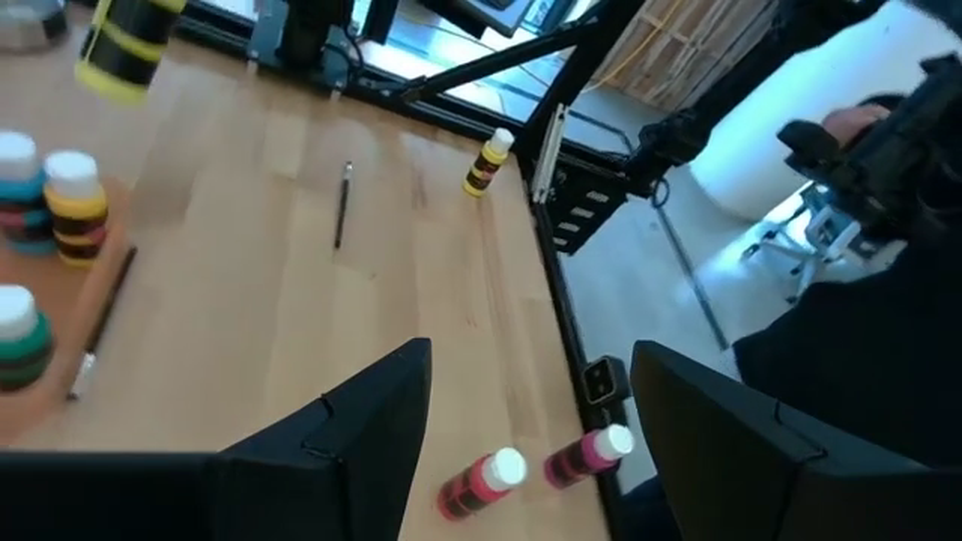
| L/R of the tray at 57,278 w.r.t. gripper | left |
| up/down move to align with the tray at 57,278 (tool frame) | 8 cm down |
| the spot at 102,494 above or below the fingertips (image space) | below |
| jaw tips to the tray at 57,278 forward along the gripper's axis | 26 cm |
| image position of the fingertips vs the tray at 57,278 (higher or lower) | lower |
